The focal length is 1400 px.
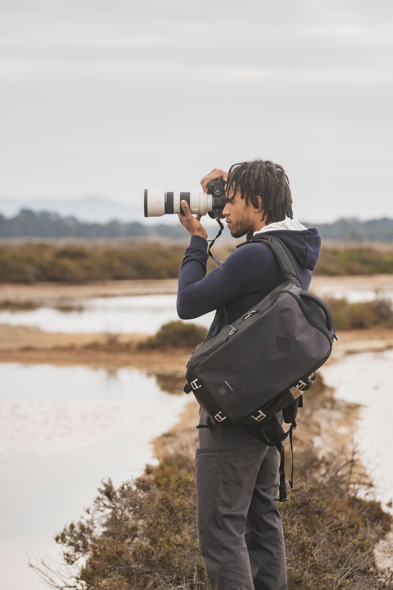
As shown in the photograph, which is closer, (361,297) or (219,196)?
(219,196)

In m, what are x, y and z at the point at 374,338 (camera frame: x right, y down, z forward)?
(4.27, 1.03, 33.69)

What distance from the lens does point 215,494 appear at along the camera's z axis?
508 cm

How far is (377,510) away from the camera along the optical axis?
10.3 metres

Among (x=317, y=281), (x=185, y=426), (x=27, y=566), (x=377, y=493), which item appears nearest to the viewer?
(x=27, y=566)

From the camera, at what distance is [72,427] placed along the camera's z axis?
1652 centimetres

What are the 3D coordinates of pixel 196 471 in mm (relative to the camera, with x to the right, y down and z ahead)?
(0, 649, 5168)

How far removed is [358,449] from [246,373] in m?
10.1

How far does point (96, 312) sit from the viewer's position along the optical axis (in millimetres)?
43534

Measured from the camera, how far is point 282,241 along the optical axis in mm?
5125

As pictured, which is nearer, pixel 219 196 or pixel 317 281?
pixel 219 196

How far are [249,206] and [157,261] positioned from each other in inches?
2917

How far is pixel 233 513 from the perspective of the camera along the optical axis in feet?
16.7

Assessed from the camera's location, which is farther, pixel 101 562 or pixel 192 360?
pixel 101 562

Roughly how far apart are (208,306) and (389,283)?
229 ft

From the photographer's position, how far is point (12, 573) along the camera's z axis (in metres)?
8.97

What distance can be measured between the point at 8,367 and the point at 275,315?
68.0 ft

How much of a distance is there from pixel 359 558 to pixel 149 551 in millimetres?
1251

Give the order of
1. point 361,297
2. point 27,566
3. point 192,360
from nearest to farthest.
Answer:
point 192,360, point 27,566, point 361,297

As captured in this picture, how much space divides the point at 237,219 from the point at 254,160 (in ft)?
0.76

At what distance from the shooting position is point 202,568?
7.00m

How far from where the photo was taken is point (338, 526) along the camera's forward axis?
8.56m

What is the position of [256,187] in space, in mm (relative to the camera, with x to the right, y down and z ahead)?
(221, -398, 5215)
